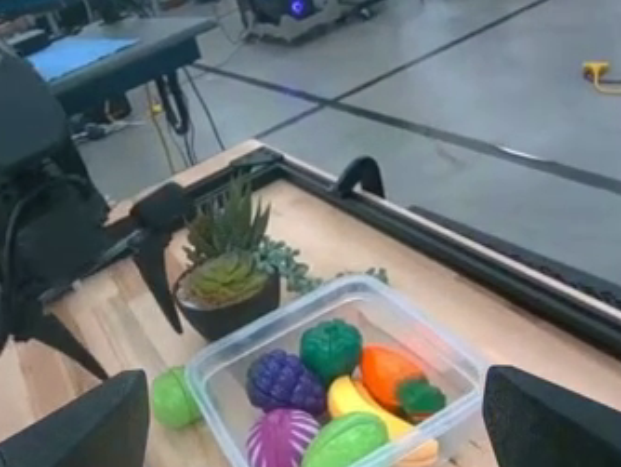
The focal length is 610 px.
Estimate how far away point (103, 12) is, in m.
1.46
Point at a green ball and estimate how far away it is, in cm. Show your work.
Position in the image: (173, 404)
Edge pixels: (162, 374), (181, 426)
Size in the image = √((181 - 162)² + (426 - 374)²) = 55 px
Physical size ≈ 4.5 cm
Depth = focal length · physical size / size in the image = 610 · 4.5 / 55 = 49.9 cm
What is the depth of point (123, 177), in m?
3.22
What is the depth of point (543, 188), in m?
2.15
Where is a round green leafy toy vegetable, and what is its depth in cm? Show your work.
Position in the image: (330, 341)
Edge pixels: (304, 364), (359, 337)
Size in the image = √((359 - 304)² + (364 - 337)²) = 61 px
Physical size ≈ 4.7 cm
Depth = focal length · physical size / size in the image = 610 · 4.7 / 61 = 47.0 cm
